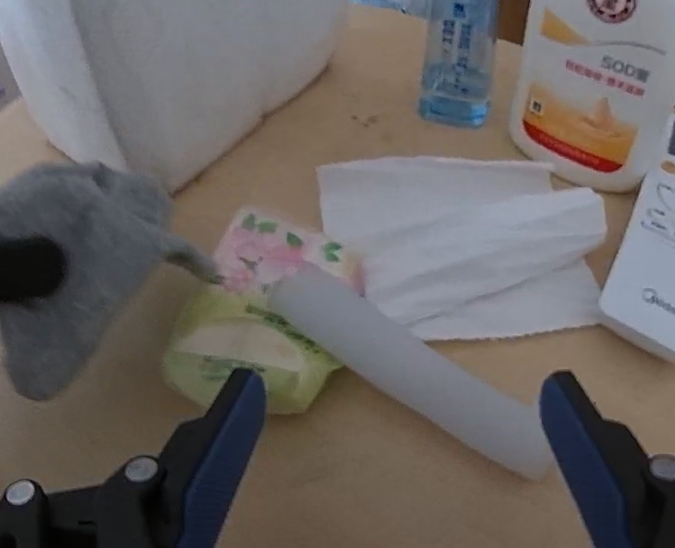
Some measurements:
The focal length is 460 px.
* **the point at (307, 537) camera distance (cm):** 12.9
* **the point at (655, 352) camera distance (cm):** 14.3
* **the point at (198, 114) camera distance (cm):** 21.8
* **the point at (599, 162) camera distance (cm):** 19.4
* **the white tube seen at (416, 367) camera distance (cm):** 14.0
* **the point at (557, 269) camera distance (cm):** 18.0
